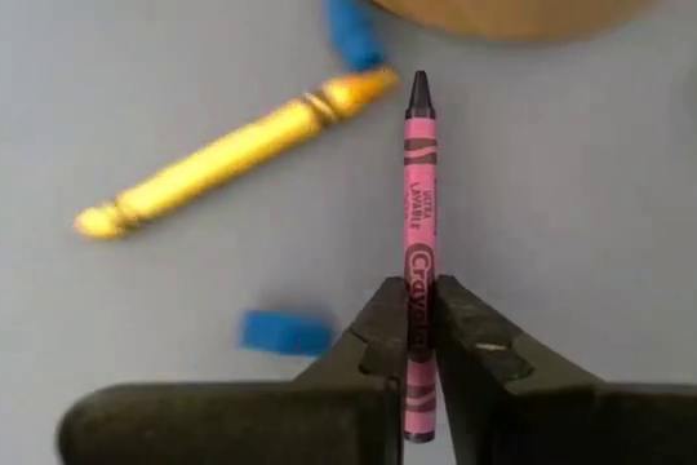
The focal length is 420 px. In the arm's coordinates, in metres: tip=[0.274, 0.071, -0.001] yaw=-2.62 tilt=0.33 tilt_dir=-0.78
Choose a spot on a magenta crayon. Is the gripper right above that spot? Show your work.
Magenta crayon: at (417, 181)
Spot straight below the gripper: (423, 296)
Offset right in the image ≈ -0.002 m
Offset up in the image ≈ 0.030 m
Image right, in the arm's axes = (cos(yaw), sin(yaw)) = (cos(-2.62), sin(-2.62)) = (-0.867, -0.498)
Image up, in the arm's axes = (-sin(yaw), cos(yaw)) = (0.498, -0.867)
Move = offset right × image right + offset up × image up = -0.002 × (-0.867, -0.498) + 0.030 × (0.498, -0.867) = (0.017, -0.025) m
New position = tip + move = (0.274, 0.071) + (0.017, -0.025) = (0.291, 0.046) m
Distance to move = √(0.017² + (-0.025)²) = 0.030 m
Lined up (within 0.02 m)? 0.030 ≥ 0.02, so no
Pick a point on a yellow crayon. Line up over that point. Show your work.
Yellow crayon: at (236, 149)
Spot straight below the gripper: (423, 296)
Offset right in the image ≈ -0.050 m
Offset up in the image ≈ 0.039 m
Image right, in the arm's axes = (cos(yaw), sin(yaw)) = (cos(-2.62), sin(-2.62)) = (-0.867, -0.498)
Image up, in the arm's axes = (-sin(yaw), cos(yaw)) = (0.498, -0.867)
Move = offset right × image right + offset up × image up = -0.050 × (-0.867, -0.498) + 0.039 × (0.498, -0.867) = (0.063, -0.009) m
New position = tip + move = (0.274, 0.071) + (0.063, -0.009) = (0.337, 0.062) m
Distance to move = √(0.063² + (-0.009)²) = 0.064 m
Lined up before the move (within 0.02 m)? 0.064 ≥ 0.02, so no
